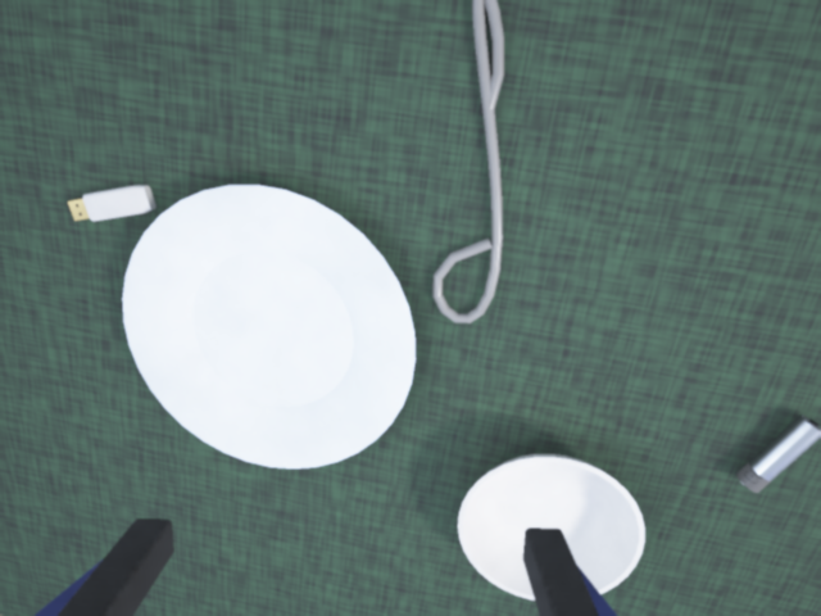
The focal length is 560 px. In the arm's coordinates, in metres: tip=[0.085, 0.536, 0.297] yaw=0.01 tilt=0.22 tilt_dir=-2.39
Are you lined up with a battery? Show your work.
Battery: pixel (779, 453)
Where the gripper would land: (455, 248)
Error right in the image ≈ 0.187 m
Error up in the image ≈ -0.101 m
Image right, in the arm's axes = (cos(yaw), sin(yaw)) = (cos(0.01), sin(0.01)) = (1.000, 0.010)
Image up, in the arm's axes = (-sin(yaw), cos(yaw)) = (-0.010, 1.000)
Move = error right * image right + error up * image up = 0.187 * (1.000, 0.010) + (-0.101) * (-0.010, 1.000) = (0.188, -0.099) m
Goal = tip + move = (0.085, 0.536) + (0.188, -0.099) = (0.273, 0.437) m
Distance to move = sqrt(0.188^2 + (-0.099)^2) = 0.212 m
Lined up (within 0.02 m)? 0.212 >= 0.02, so no
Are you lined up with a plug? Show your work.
Plug: pixel (113, 203)
Where the gripper would land: (455, 248)
Error right in the image ≈ -0.204 m
Error up in the image ≈ 0.015 m
Image right, in the arm's axes = (cos(yaw), sin(yaw)) = (cos(0.01), sin(0.01)) = (1.000, 0.010)
Image up, in the arm's axes = (-sin(yaw), cos(yaw)) = (-0.010, 1.000)
Move = error right * image right + error up * image up = -0.204 * (1.000, 0.010) + 0.015 * (-0.010, 1.000) = (-0.204, 0.013) m
Goal = tip + move = (0.085, 0.536) + (-0.204, 0.013) = (-0.119, 0.549) m
Distance to move = sqrt((-0.204)^2 + 0.013^2) = 0.204 m
Lined up (within 0.02 m)? 0.204 >= 0.02, so no
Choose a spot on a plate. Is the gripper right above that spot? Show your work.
Plate: pixel (268, 326)
Where the gripper would land: (455, 248)
Error right in the image ≈ -0.114 m
Error up in the image ≈ -0.057 m
Image right, in the arm's axes = (cos(yaw), sin(yaw)) = (cos(0.01), sin(0.01)) = (1.000, 0.010)
Image up, in the arm's axes = (-sin(yaw), cos(yaw)) = (-0.010, 1.000)
Move = error right * image right + error up * image up = -0.114 * (1.000, 0.010) + (-0.057) * (-0.010, 1.000) = (-0.113, -0.058) m
Goal = tip + move = (0.085, 0.536) + (-0.113, -0.058) = (-0.028, 0.478) m
Distance to move = sqrt((-0.113)^2 + (-0.058)^2) = 0.127 m
Lined up (within 0.02 m)? 0.127 >= 0.02, so no
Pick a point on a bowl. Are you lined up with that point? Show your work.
Bowl: pixel (557, 503)
Where the gripper would land: (455, 248)
Error right in the image ≈ 0.074 m
Error up in the image ≈ -0.162 m
Image right, in the arm's axes = (cos(yaw), sin(yaw)) = (cos(0.01), sin(0.01)) = (1.000, 0.010)
Image up, in the arm's axes = (-sin(yaw), cos(yaw)) = (-0.010, 1.000)
Move = error right * image right + error up * image up = 0.074 * (1.000, 0.010) + (-0.162) * (-0.010, 1.000) = (0.076, -0.161) m
Goal = tip + move = (0.085, 0.536) + (0.076, -0.161) = (0.161, 0.375) m
Distance to move = sqrt(0.076^2 + (-0.161)^2) = 0.178 m
Lined up (within 0.02 m)? 0.178 >= 0.02, so no
